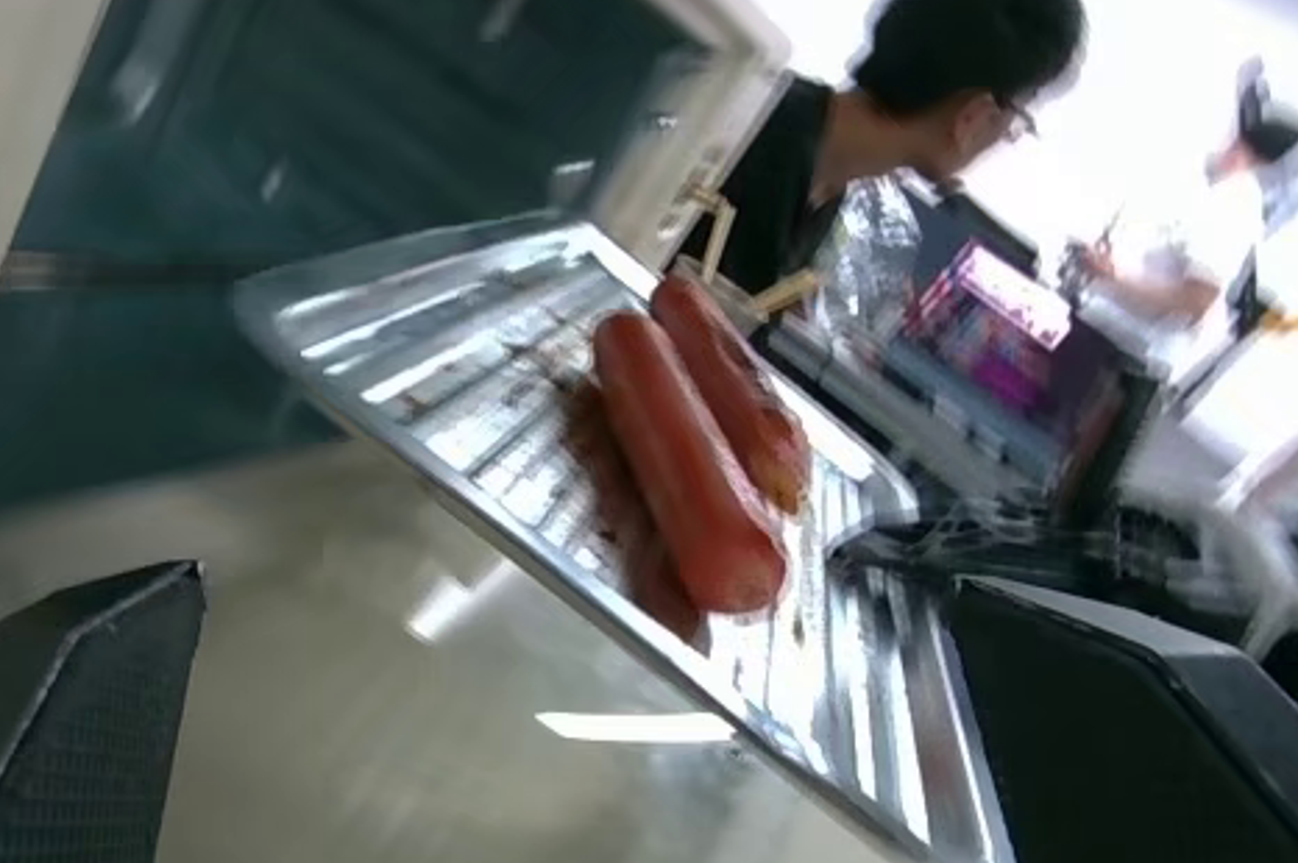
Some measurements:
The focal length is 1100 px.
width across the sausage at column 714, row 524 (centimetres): 2
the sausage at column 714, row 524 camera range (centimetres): 23
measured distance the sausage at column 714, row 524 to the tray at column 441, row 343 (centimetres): 8
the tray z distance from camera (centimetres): 27
